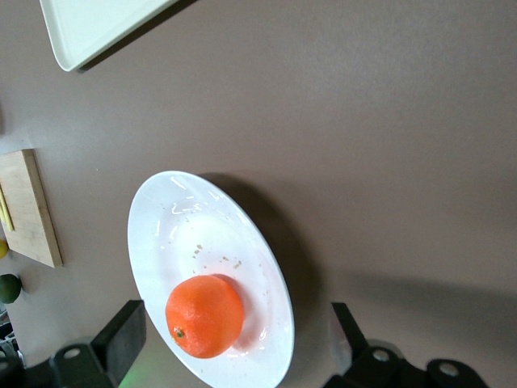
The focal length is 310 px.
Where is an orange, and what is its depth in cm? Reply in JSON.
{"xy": [203, 309], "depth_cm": 27.5}
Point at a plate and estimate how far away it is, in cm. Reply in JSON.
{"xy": [189, 230], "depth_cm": 33.4}
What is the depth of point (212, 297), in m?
0.283
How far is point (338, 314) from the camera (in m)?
0.133
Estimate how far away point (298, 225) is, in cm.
25.1
